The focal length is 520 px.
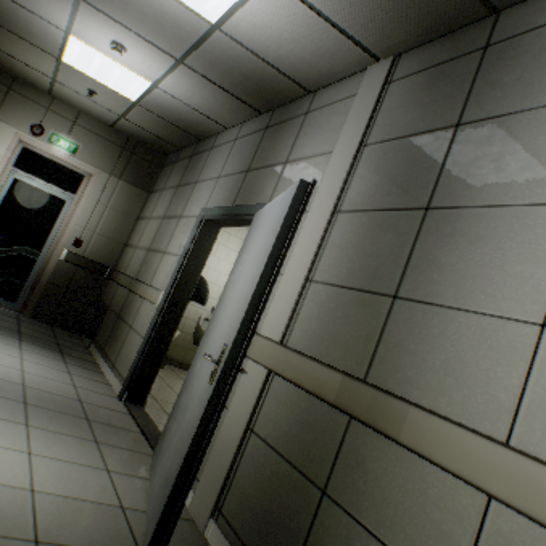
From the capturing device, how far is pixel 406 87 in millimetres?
3211

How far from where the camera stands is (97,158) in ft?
27.8

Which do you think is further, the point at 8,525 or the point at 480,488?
the point at 8,525

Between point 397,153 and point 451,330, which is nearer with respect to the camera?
point 451,330

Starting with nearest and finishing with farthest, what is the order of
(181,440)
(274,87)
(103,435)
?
(181,440), (103,435), (274,87)

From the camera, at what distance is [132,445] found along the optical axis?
420 cm

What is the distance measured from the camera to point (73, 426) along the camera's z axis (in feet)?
13.4

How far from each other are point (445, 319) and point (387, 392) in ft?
1.34

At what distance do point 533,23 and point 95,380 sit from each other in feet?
17.4

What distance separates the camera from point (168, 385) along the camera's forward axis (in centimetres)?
730

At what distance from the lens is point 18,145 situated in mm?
8062

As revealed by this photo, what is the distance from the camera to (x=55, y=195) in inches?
331

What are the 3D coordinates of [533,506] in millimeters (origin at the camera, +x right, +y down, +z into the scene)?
(799, 708, 1584)

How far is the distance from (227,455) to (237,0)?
307cm

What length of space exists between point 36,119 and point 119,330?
380cm

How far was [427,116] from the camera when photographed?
2899 mm

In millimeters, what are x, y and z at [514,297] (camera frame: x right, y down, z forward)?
(937, 89, 1965)

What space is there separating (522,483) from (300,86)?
146 inches

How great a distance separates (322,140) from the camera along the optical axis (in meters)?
3.93

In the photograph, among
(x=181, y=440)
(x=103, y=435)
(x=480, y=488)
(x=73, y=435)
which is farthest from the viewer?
(x=103, y=435)

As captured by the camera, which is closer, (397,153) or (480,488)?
(480,488)

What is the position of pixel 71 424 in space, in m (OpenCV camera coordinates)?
(-1.54, 1.15, 4.12)

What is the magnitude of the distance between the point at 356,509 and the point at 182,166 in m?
6.11
